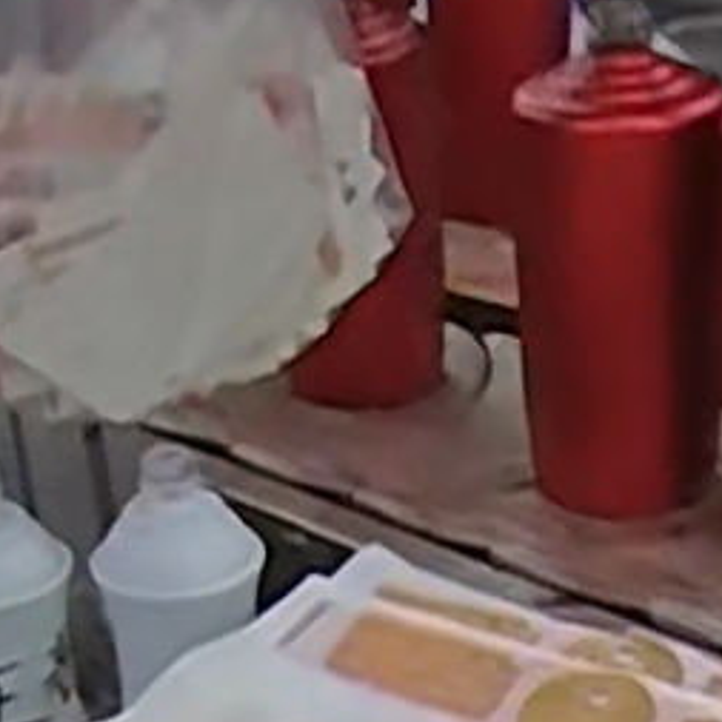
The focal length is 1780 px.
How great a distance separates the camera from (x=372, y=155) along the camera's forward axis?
605mm

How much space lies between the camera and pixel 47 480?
633 mm

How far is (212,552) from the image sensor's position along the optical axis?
572mm

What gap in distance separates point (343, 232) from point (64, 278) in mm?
104

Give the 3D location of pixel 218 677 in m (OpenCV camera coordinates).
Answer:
(-0.044, 0.097, 0.544)

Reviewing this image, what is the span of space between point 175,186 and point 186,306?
40mm

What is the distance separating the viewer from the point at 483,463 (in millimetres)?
774

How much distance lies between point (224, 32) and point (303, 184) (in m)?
0.062

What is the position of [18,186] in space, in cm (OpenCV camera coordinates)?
(-9.8, -4.9, 52.0)

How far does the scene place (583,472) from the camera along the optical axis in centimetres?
71.2

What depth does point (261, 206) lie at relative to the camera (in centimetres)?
56.0

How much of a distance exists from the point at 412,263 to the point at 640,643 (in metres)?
0.327

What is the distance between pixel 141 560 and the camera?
1.872 ft

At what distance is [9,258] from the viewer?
524mm

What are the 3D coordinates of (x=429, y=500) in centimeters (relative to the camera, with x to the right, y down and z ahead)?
(2.9, 5.9, 74.7)

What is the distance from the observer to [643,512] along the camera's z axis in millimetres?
708

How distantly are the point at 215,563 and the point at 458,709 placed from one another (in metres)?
0.095
